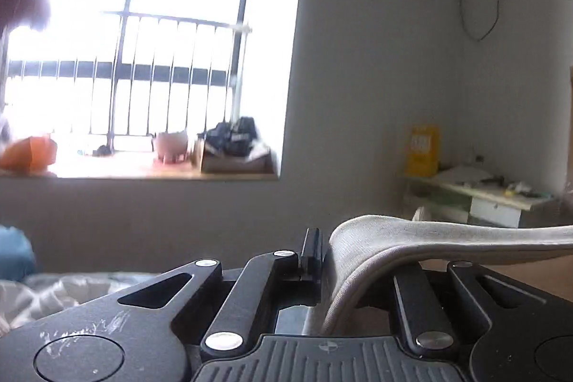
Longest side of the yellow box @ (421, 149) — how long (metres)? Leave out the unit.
0.271

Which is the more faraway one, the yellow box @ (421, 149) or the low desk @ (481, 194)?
yellow box

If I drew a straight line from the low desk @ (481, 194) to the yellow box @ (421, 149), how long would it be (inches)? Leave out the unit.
16.6

